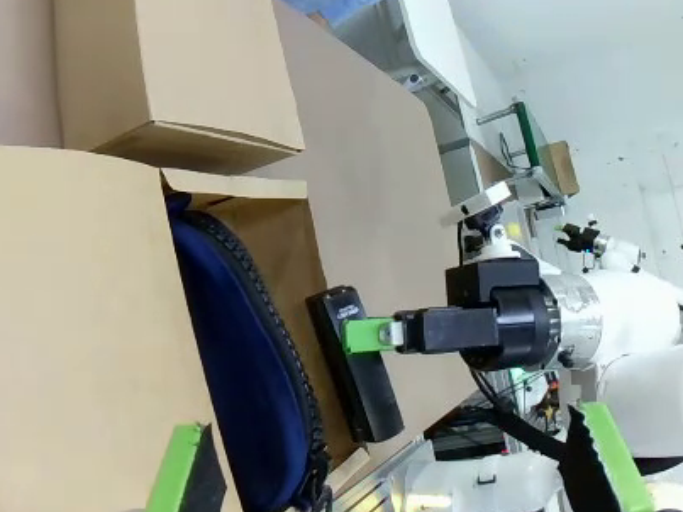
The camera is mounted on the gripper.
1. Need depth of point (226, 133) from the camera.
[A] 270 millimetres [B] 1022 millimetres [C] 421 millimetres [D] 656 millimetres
C
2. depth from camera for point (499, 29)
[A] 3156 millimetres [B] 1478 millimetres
A
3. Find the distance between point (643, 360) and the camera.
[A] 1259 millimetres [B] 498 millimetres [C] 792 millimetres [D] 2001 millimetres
B
